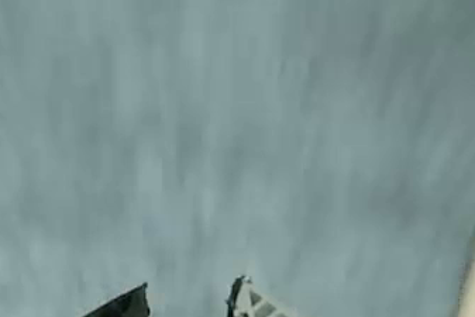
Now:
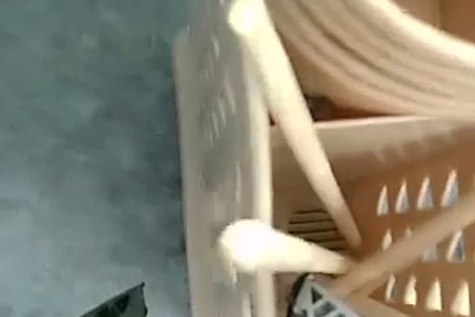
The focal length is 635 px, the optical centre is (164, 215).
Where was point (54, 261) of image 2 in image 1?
[295, 34]
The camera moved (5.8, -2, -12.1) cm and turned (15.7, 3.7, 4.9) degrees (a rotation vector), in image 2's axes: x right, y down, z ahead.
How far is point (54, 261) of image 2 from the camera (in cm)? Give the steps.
In image 1: (295, 34)
Lens distortion: small
Without the rotation = (295, 34) rotated by (-15.7, -3.7, -4.9) degrees = (240, 205)
Parallax in x = 240 − 54 = 186 px
Pixels from centre = 240 − 164 = 76 px
Depth = (focal length × move right − pixels from centre × move ahead) ÷ parallax = (635 × 5.8 − 76 × (-12.1)) ÷ 186 = (3683 − (-919.6)) ÷ 186 = 4602.6 ÷ 186 = 24.7 cm
